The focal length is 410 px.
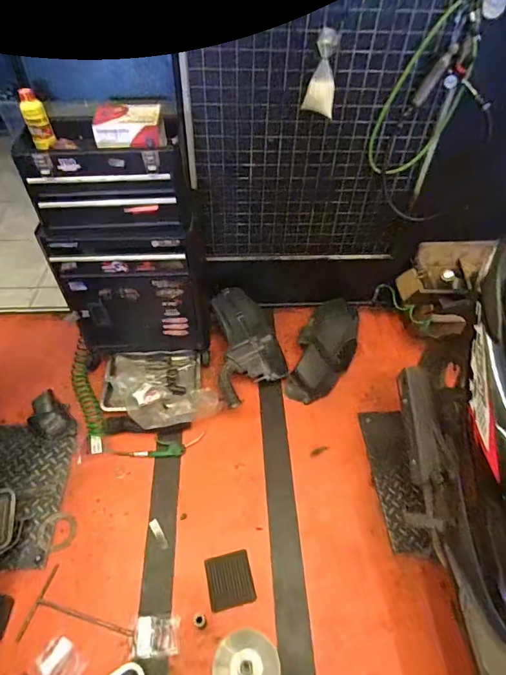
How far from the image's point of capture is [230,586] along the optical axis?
125.1 cm

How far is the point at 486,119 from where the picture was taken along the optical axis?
1.468 meters

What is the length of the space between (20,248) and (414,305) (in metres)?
2.177

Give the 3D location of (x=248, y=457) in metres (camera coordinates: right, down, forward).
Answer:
(-0.015, 0.443, 1.504)

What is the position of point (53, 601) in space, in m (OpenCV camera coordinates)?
(-0.596, 0.790, 1.223)

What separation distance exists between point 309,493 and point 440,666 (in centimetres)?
57.8

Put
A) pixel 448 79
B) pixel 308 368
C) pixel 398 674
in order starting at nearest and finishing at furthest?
pixel 398 674 → pixel 448 79 → pixel 308 368

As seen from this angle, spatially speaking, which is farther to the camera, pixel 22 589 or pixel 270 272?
pixel 270 272

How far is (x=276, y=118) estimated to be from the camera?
4.687 feet

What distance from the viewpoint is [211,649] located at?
1160 millimetres

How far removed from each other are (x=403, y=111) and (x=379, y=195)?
0.314 meters

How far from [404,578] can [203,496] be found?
68.6cm

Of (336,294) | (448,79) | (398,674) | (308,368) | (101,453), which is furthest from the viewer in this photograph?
(336,294)

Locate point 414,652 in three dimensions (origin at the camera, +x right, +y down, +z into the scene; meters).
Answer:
(0.459, 0.898, 1.164)

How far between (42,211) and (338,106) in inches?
40.46

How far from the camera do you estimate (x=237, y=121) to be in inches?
56.36

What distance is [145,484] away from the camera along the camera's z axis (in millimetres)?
1429

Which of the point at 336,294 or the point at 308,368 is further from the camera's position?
the point at 336,294

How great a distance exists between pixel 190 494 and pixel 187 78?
1373mm

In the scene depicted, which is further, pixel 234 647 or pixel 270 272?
pixel 270 272

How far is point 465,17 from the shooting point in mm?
1229

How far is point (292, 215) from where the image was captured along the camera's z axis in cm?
168.0

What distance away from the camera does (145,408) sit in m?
1.564
